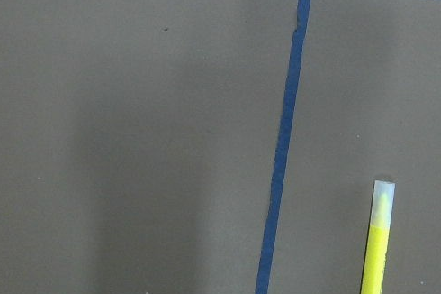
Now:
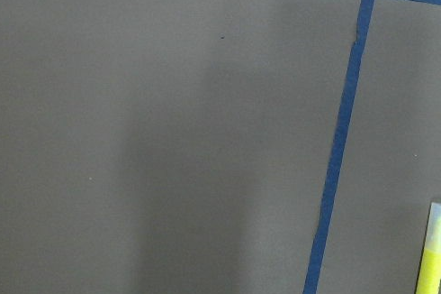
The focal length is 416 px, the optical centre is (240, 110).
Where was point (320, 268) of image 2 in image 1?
[273, 250]
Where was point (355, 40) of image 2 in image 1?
[296, 27]
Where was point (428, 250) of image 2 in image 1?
[374, 226]
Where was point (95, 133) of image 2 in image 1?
[41, 131]
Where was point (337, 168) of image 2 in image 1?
[284, 153]
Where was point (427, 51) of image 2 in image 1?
[365, 36]
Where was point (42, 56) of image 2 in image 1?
out of view
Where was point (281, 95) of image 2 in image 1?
[227, 84]
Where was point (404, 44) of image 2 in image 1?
[343, 29]
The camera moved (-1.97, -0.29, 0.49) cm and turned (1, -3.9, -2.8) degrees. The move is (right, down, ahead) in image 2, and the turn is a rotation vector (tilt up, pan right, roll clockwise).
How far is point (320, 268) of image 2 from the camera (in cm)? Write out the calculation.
Same point in image 1: (273, 250)
Lens distortion: small
Corrected for the turn = (273, 250) rotated by (-1, 3.9, 2.8) degrees = (295, 261)
Shift in x = 295 − 320 = -25 px
Pixels from centre = 295 − 240 = 55 px
Depth = (focal length × move right − pixels from centre × move ahead) / shift = (416 × (-1.97) − 55 × 0.49) / (-25) = (-819.52 − 26.95) / (-25) = -846.47 / (-25) = 33.9 cm
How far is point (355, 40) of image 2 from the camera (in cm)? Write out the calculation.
Same point in image 1: (296, 27)
Lens distortion: small
Corrected for the turn = (296, 27) rotated by (-1, 3.9, 2.8) degrees = (329, 37)
Shift in x = 329 − 355 = -26 px
Pixels from centre = 329 − 240 = 89 px
Depth = (focal length × move right − pixels from centre × move ahead) / shift = (416 × (-1.97) − 89 × 0.49) / (-26) = (-819.52 − 43.61) / (-26) = -863.13 / (-26) = 33.2 cm
